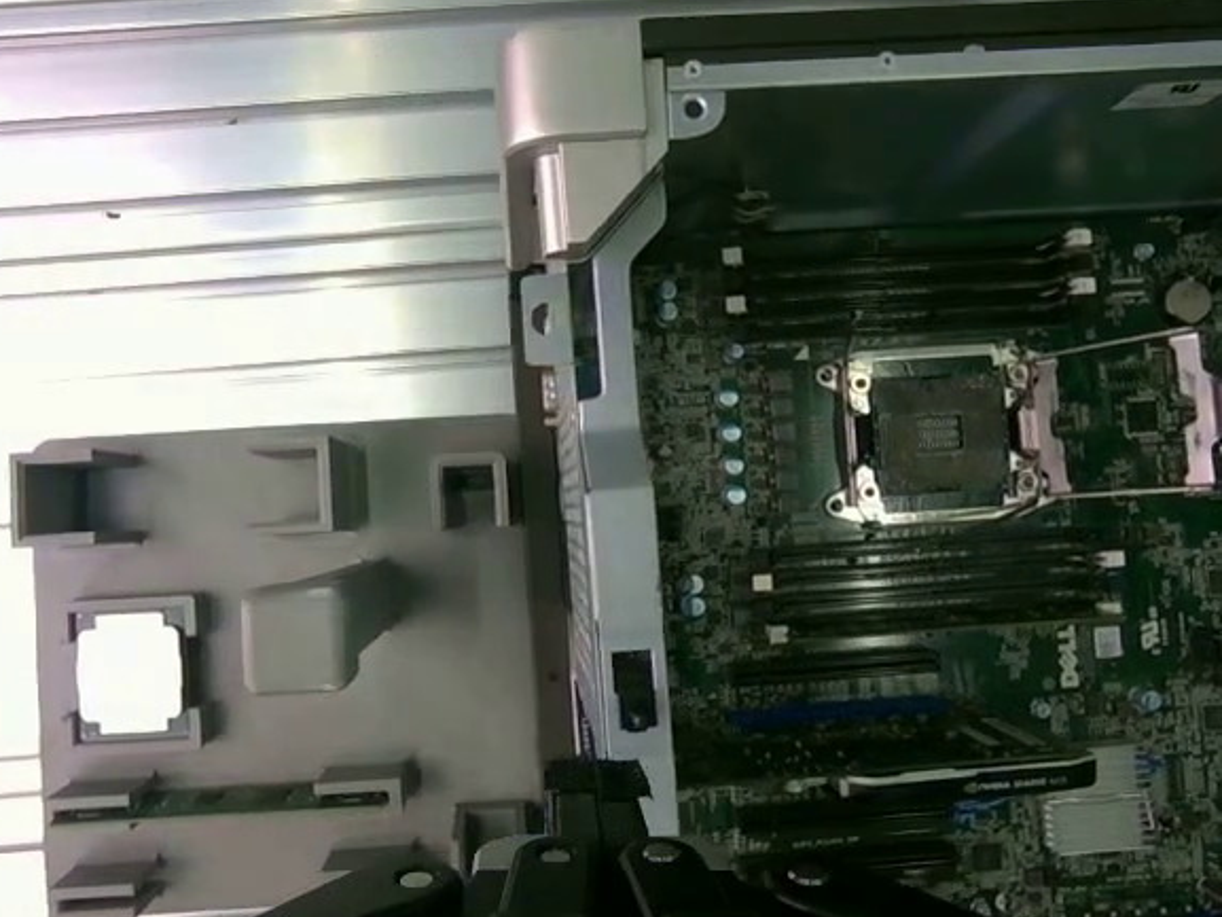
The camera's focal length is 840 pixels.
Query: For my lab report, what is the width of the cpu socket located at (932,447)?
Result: ~3.1 inches
